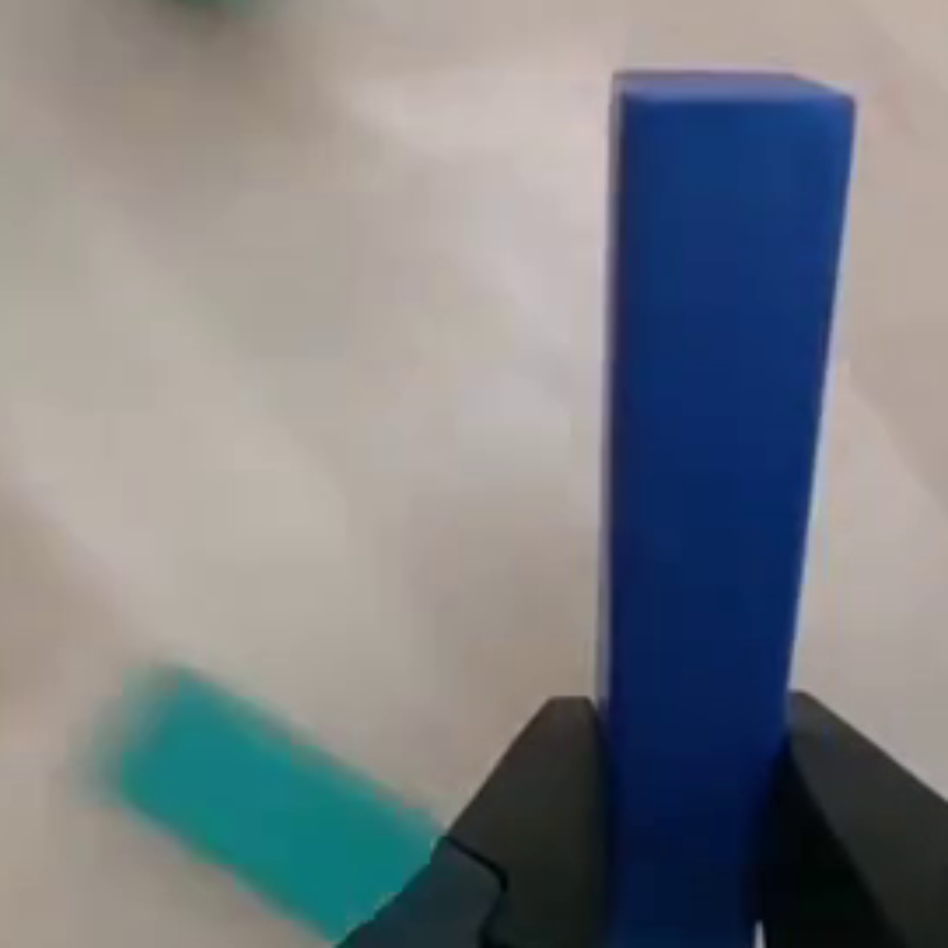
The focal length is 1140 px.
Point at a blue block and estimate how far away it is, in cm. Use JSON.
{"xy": [729, 187], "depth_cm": 7.4}
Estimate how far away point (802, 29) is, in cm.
21.9
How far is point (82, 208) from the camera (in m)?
0.217
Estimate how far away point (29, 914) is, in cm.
21.2
